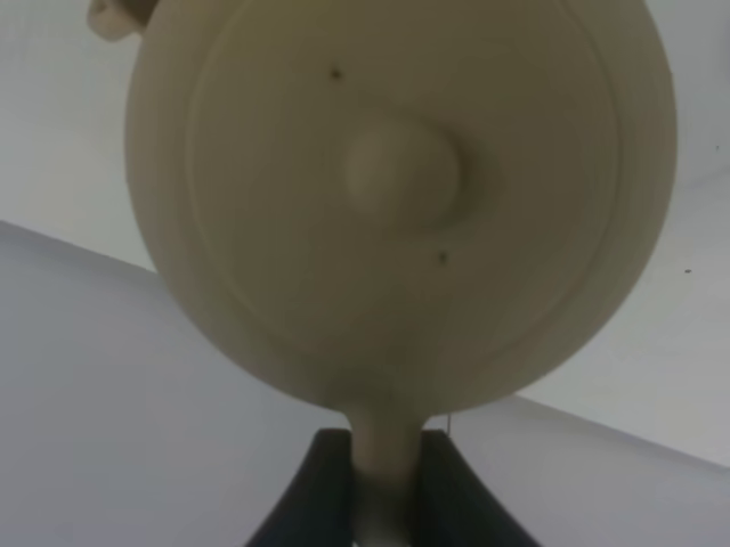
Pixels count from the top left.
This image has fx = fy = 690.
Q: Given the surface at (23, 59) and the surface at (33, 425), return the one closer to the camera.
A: the surface at (23, 59)
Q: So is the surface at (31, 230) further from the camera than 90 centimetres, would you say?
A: nope
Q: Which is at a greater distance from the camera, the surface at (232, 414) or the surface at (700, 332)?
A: the surface at (232, 414)
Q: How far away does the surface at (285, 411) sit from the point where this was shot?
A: 44.0 centimetres
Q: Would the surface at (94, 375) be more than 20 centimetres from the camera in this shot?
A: yep
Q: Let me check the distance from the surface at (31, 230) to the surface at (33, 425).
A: 11.7 centimetres
